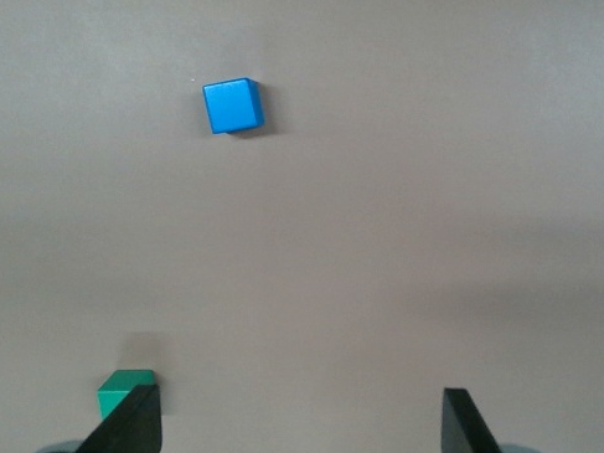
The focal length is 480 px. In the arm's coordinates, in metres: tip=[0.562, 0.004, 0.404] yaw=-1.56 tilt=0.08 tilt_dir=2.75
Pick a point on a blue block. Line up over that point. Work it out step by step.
Blue block: pixel (235, 107)
Spot straight below the gripper: (336, 209)
Error right in the image ≈ -0.102 m
Error up in the image ≈ 0.115 m
Image right, in the arm's axes = (cos(yaw), sin(yaw)) = (cos(-1.56), sin(-1.56)) = (0.011, -1.000)
Image up, in the arm's axes = (-sin(yaw), cos(yaw)) = (1.000, 0.011)
Move = error right × image right + error up × image up = -0.102 × (0.011, -1.000) + 0.115 × (1.000, 0.011) = (0.114, 0.103) m
Target = tip + move = (0.562, 0.004) + (0.114, 0.103) = (0.676, 0.107) m
Distance to move = √(0.114² + 0.103²) = 0.154 m
Lined up before moving (within 0.02 m)? 0.154 ≥ 0.02, so no
